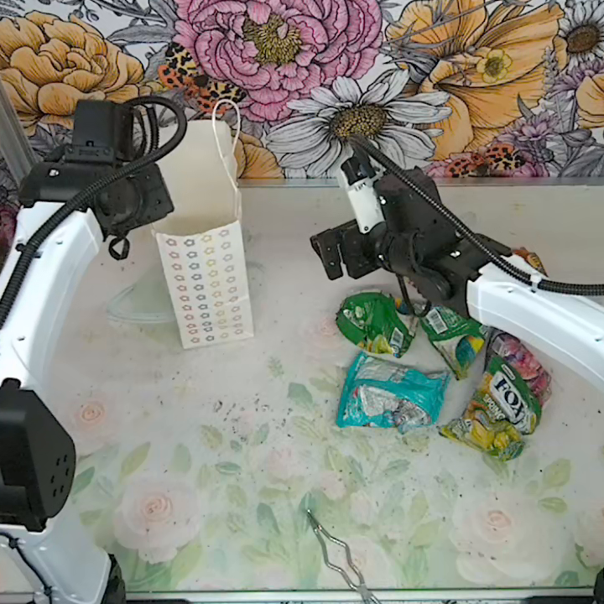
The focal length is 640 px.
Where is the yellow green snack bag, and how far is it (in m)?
(512, 391), 0.850 m
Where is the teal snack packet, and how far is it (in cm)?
(377, 393), 90.0 cm
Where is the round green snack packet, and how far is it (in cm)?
(369, 319), 97.1 cm
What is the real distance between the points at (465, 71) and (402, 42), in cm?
12.7
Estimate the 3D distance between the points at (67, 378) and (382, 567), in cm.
53.4
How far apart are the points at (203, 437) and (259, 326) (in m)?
0.197
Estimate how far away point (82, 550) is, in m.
0.621
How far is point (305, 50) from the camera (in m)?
1.054
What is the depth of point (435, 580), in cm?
79.8
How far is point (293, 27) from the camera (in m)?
1.020
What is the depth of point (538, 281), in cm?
58.3
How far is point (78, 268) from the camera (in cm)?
56.3
